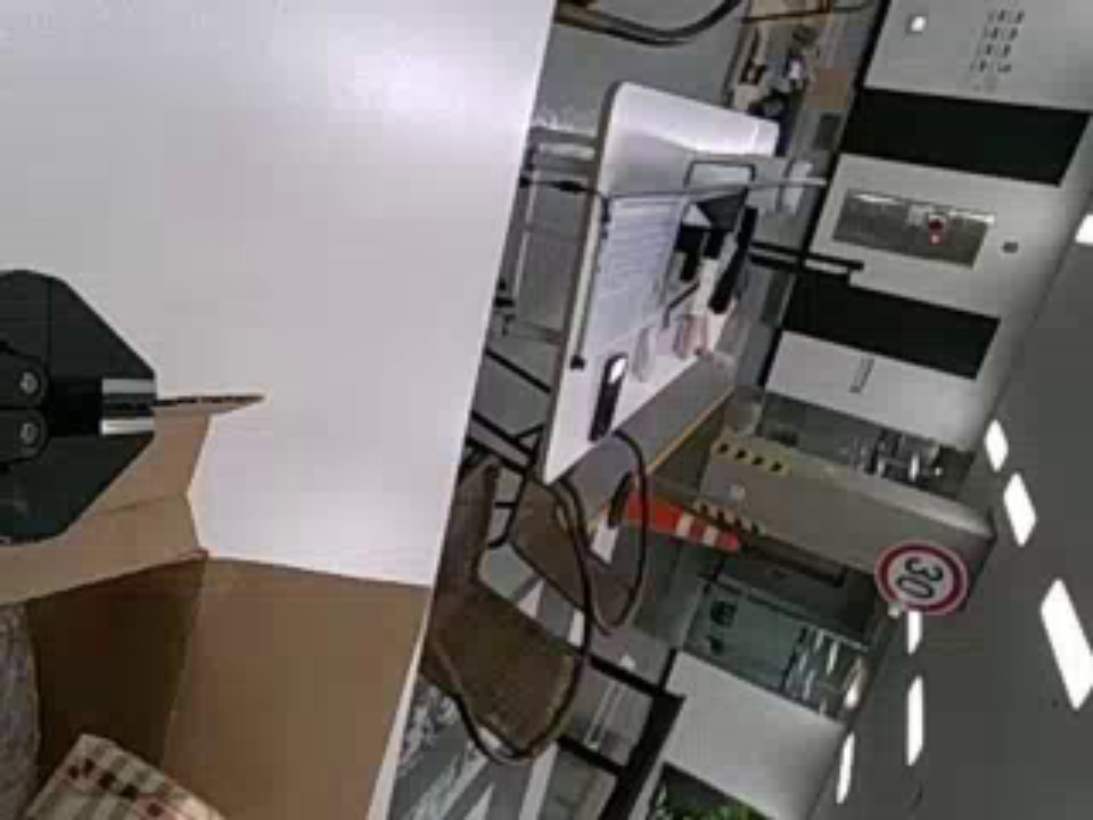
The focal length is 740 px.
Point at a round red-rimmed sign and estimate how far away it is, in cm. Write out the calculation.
Position in the image: (920, 572)
Endpoints: (922, 544), (922, 613)
Size in pixels = 613 − 544 = 69 px
Real size ≈ 41.7 cm
Depth = focal length × real size ÷ size in pixels = 740 × 41.7 ÷ 69 = 447.2 cm
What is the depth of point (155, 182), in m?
0.296
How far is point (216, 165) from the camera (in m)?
0.318
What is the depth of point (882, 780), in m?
7.012
